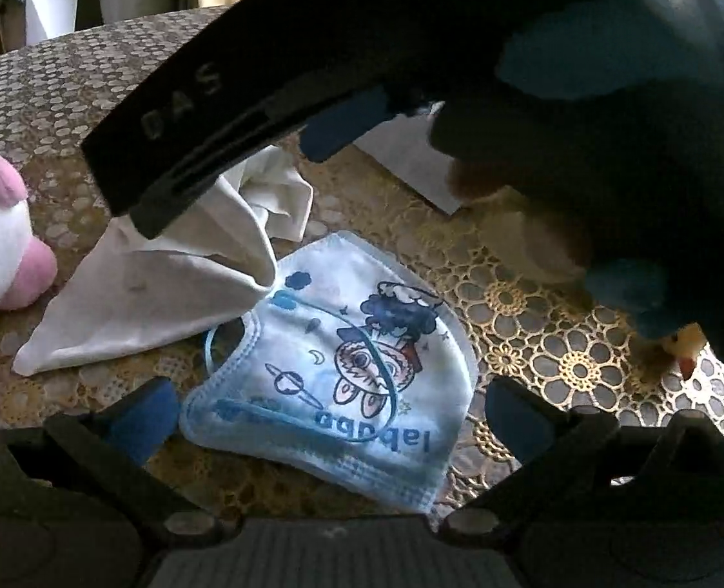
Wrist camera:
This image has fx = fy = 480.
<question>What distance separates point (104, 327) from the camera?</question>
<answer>The camera sees point (104, 327) at a depth of 16.8 cm.</answer>
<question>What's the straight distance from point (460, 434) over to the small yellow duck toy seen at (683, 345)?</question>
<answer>The segment joining point (460, 434) and the small yellow duck toy seen at (683, 345) has a length of 11.3 cm.</answer>
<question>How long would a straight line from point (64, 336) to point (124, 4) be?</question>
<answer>The 3D distance between point (64, 336) and point (124, 4) comes to 160.1 cm.</answer>
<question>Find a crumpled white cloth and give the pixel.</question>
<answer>(157, 300)</answer>
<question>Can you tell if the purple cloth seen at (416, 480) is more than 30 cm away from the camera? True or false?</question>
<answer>This photo doesn't show any purple cloth.</answer>
